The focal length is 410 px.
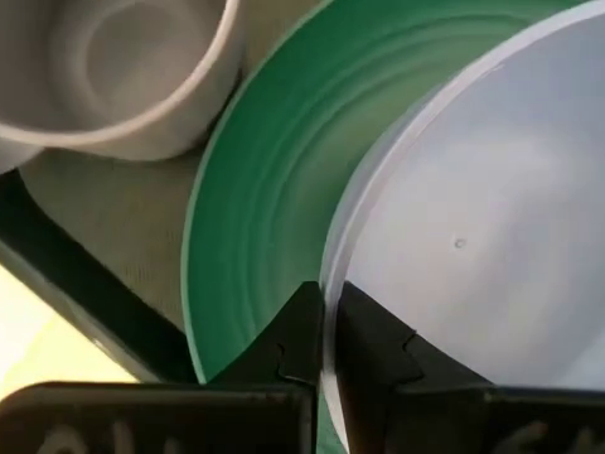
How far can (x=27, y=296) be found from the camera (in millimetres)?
182

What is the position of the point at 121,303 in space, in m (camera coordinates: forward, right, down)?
(0.180, -0.083, 0.035)

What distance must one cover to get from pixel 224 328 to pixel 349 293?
0.09 metres

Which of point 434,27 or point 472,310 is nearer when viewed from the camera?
point 472,310

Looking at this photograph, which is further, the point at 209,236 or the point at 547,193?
the point at 209,236

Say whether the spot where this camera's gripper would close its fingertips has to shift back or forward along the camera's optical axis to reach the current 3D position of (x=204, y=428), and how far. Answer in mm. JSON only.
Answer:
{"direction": "back", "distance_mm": 75}

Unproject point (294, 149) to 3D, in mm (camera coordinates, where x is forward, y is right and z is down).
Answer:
(182, -4, -34)

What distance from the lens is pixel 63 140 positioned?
0.10 metres

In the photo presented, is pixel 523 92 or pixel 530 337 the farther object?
pixel 530 337

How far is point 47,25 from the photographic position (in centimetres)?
16.6

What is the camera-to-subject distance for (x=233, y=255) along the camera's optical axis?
17.5 cm

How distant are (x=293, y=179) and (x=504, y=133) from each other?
0.09 meters

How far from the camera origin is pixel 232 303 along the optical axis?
17.5 cm

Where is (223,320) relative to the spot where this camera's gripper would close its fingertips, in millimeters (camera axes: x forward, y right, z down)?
(62, -35, 20)

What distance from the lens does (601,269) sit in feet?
0.48

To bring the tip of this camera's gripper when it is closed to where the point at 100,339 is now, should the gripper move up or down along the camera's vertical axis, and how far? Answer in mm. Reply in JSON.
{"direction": "down", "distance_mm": 29}

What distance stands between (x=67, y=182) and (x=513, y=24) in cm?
21.0

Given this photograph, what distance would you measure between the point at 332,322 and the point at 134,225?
0.13m

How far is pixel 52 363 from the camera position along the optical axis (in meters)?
0.19

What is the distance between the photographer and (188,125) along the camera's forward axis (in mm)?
137

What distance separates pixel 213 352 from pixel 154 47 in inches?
5.44

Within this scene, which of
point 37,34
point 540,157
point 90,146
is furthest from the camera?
point 37,34

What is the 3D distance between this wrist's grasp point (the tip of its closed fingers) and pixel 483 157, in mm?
71

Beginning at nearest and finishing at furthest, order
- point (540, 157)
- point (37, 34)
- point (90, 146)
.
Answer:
point (90, 146) < point (540, 157) < point (37, 34)

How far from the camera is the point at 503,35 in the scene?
0.18 metres

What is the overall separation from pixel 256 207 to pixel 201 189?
0.095ft

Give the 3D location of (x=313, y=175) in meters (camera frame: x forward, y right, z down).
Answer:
(0.188, 0.004, -0.023)
